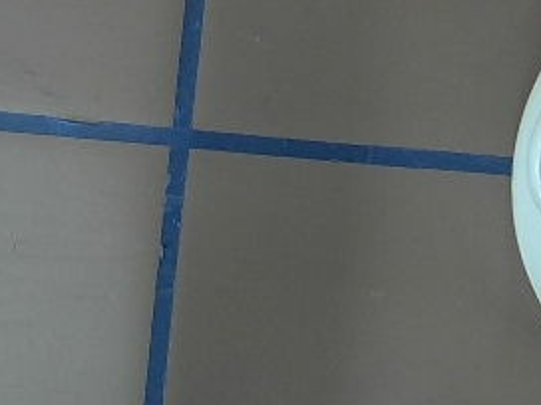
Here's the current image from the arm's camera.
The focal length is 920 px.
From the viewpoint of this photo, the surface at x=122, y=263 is 471mm away.
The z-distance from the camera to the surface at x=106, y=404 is 485mm.
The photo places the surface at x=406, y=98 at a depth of 474mm.
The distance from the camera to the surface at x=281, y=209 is 477mm.
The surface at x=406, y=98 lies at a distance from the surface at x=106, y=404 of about 222mm.
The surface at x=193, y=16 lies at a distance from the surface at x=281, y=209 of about 108mm.
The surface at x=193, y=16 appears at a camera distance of 451mm.
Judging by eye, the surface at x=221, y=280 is 480mm from the camera.
